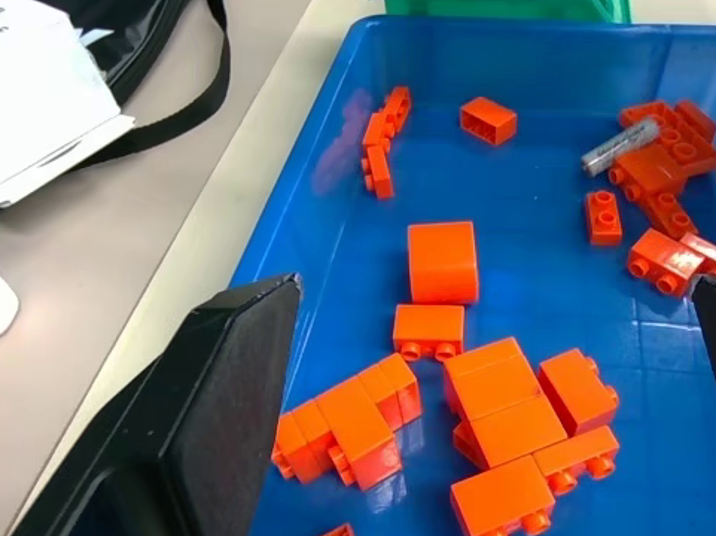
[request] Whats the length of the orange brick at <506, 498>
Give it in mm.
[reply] 31
